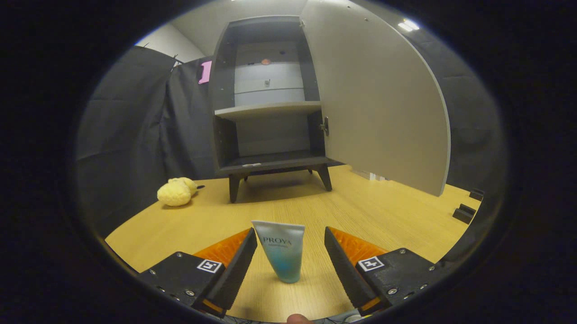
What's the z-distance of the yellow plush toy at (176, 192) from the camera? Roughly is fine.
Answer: 15 inches, roughly.
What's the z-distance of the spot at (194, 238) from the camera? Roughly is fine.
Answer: 10 inches, roughly.
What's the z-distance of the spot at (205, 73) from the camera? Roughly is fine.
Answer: 31 inches, roughly.
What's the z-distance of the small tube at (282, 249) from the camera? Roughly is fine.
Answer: 5 inches, roughly.
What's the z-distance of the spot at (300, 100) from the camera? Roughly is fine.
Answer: 26 inches, roughly.
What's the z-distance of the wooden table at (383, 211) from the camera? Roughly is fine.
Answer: 12 inches, roughly.
